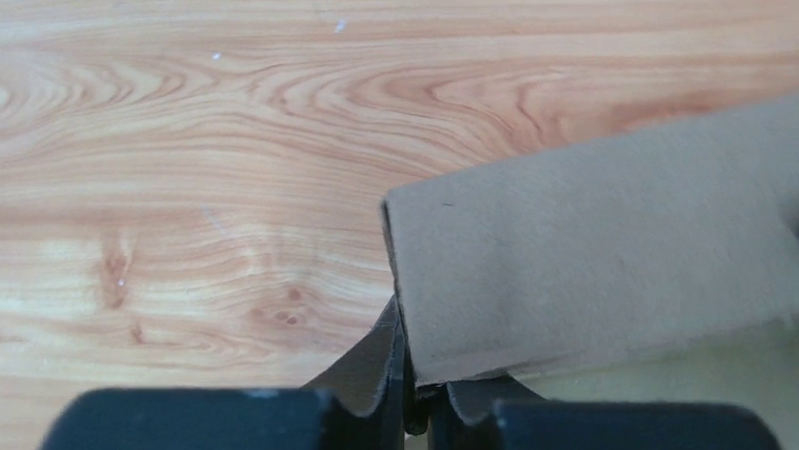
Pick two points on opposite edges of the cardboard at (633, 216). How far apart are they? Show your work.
True size ≈ 4.5 cm
Endpoints: (616, 137), (664, 349)
Size in the image = √((664 − 616)² + (349 − 137)²) = 217 px
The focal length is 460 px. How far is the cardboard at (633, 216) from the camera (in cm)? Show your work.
Distance = focal length × true size / size in the image = 460 × 4.5 / 217 = 9.5 cm
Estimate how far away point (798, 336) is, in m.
0.171
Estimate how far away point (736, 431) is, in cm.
3.2
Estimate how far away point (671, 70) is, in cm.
19.1
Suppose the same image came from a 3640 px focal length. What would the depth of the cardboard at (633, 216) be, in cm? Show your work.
Distance = focal length × true size / size in the image = 3640 × 4.5 / 217 = 75.5 cm
